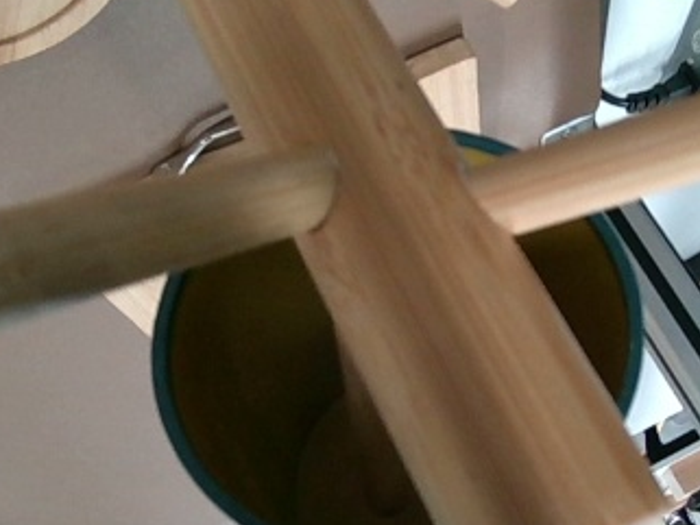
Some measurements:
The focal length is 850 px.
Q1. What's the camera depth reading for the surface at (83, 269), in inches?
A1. around 3.1 inches

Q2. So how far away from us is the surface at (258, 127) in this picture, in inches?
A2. around 4.4 inches

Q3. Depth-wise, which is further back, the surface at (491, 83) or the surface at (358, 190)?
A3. the surface at (491, 83)

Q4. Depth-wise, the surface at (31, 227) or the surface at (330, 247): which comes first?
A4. the surface at (31, 227)

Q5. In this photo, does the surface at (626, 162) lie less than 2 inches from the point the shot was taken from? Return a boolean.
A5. false

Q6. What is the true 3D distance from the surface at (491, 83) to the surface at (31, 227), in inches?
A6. around 18.3 inches

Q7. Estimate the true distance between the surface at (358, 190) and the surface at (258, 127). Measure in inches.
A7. around 0.7 inches

